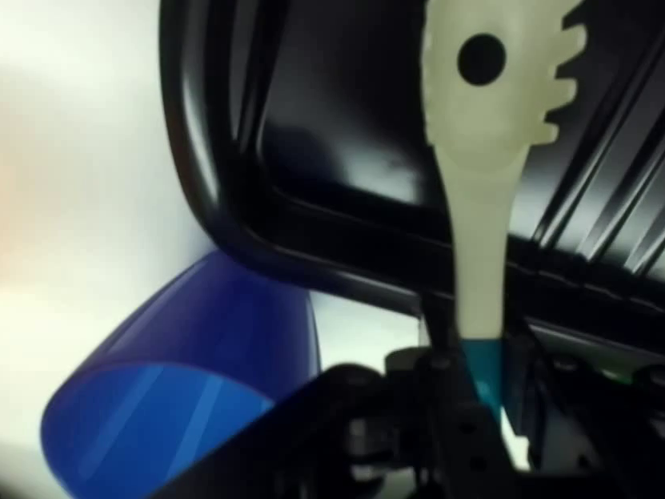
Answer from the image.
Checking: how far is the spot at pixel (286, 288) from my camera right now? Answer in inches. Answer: 7.5 in
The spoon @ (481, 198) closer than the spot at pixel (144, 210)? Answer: Yes
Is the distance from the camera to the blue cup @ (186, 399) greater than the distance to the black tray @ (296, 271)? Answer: Yes
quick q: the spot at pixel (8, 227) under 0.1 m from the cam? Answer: No
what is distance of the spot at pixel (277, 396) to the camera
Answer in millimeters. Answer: 146 mm
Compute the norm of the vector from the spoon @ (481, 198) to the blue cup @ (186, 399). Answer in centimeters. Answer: 12.9 cm
